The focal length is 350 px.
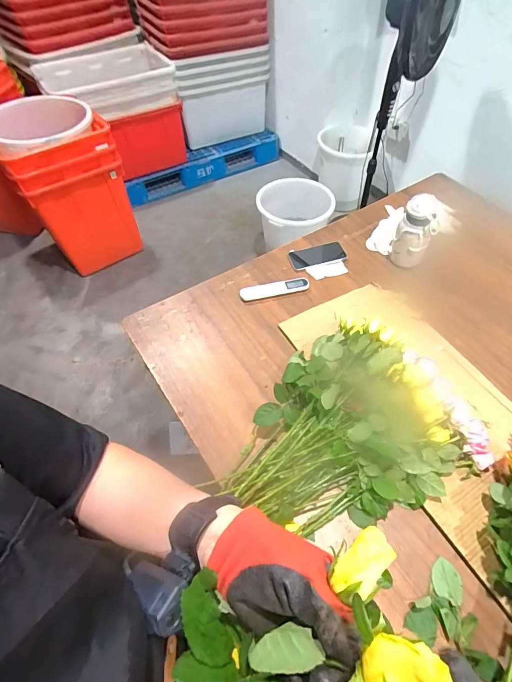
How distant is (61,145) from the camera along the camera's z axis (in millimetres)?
1681

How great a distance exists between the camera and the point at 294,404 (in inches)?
26.31

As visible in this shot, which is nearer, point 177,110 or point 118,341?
point 118,341

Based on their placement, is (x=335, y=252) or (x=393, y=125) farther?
(x=393, y=125)

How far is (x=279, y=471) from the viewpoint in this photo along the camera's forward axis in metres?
0.61

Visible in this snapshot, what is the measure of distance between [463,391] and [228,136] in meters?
2.48

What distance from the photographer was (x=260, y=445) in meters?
0.67

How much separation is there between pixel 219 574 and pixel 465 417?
558 mm

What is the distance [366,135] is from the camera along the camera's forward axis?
2.47 meters

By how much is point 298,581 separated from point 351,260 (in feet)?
2.95

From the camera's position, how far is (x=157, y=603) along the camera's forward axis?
0.25 meters

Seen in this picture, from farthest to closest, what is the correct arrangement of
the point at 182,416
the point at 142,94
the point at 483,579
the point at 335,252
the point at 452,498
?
the point at 142,94 → the point at 335,252 → the point at 182,416 → the point at 452,498 → the point at 483,579

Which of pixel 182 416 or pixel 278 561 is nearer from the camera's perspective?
pixel 278 561

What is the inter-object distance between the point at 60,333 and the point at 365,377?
172.4 centimetres

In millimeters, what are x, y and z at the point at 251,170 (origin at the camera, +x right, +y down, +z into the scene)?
(-15, -1174, 2562)

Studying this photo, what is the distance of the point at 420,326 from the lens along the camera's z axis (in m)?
0.83

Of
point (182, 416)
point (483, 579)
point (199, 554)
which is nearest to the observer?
point (199, 554)

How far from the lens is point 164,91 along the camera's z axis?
2.17m

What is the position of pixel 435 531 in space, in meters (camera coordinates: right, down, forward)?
(0.309, 0.328, 0.561)

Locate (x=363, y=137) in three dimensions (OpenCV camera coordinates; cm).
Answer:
(74.8, -137.9, 244.9)

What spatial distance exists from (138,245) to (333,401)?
1.89m

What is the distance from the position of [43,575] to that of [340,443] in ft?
1.53

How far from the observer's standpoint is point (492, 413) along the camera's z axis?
27.02 inches
